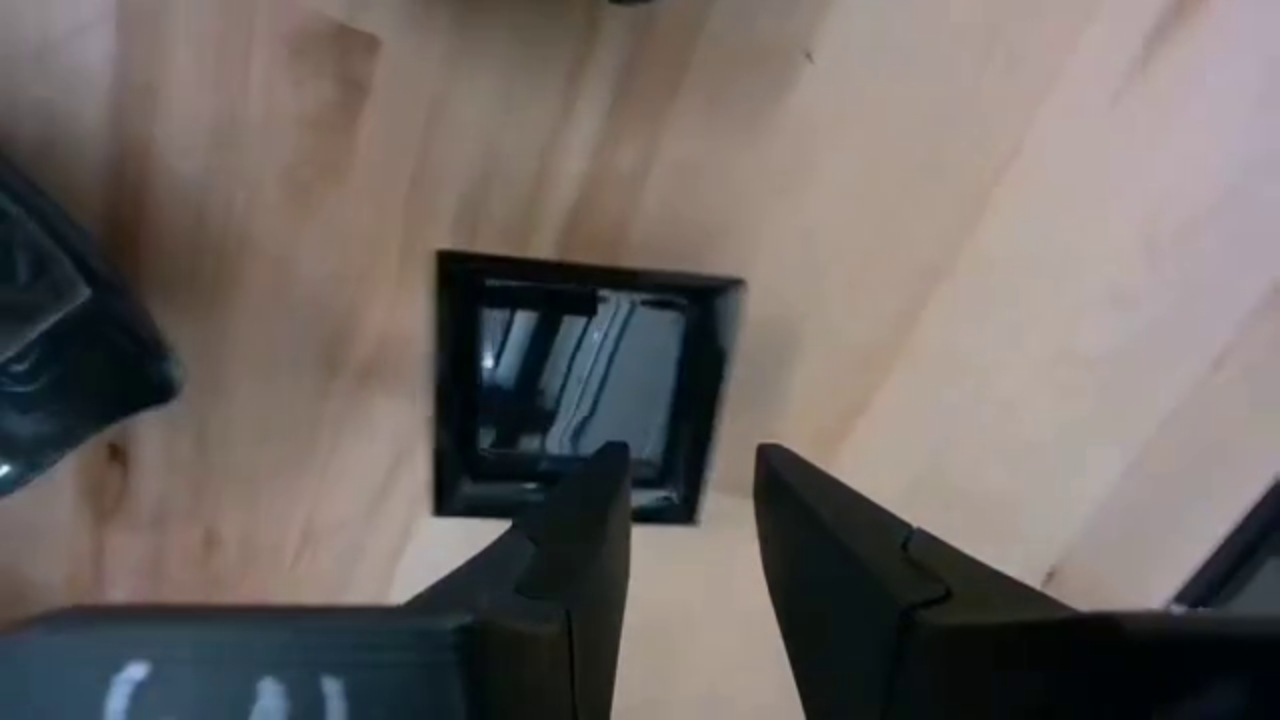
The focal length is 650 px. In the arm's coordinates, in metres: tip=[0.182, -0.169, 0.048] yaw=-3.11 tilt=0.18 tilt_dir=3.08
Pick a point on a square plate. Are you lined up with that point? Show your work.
Square plate: at (581, 381)
Going straight down, the gripper lands at: (654, 378)
Offset right in the picture ≈ -0.017 m
Offset up in the picture ≈ 0.001 m
Picture right, in the arm's axes = (cos(yaw), sin(yaw)) = (cos(-3.11), sin(-3.11)) = (-1.000, -0.032)
Picture up, in the arm's axes = (-sin(yaw), cos(yaw)) = (0.032, -1.000)
Move = offset right × picture right + offset up × picture up = -0.017 × (-1.000, -0.032) + 0.001 × (0.032, -1.000) = (0.017, 0.000) m
New position = tip + move = (0.182, -0.169) + (0.017, 0.000) = (0.199, -0.169) m
Length of the move = √(0.017² + 0.000²) = 0.017 m
Lined up (within 0.02 m)? 0.017 < 0.02, so yes
